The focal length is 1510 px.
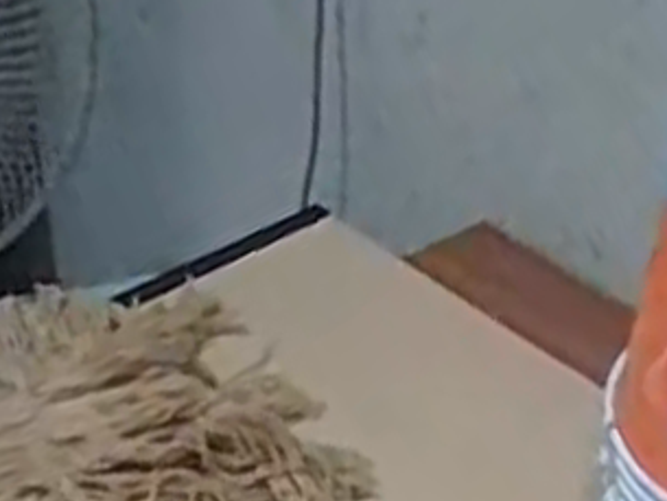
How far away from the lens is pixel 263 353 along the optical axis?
0.913 metres

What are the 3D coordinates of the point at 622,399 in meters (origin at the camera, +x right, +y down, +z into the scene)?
(0.118, 0.061, 0.611)

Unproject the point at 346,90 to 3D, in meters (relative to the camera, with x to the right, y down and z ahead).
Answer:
(0.011, -0.130, 1.253)

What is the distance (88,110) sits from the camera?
1.744m

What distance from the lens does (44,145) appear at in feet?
5.833

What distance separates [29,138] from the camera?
5.675ft

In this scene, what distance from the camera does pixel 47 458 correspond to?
0.715 m

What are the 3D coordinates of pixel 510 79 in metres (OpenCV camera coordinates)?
(0.126, -0.120, 1.078)

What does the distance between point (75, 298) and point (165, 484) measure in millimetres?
235

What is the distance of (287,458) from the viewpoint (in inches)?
30.66

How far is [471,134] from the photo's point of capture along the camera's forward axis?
3.640 ft

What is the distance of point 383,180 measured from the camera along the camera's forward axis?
47.13 inches

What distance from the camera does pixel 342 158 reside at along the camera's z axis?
1.243 meters
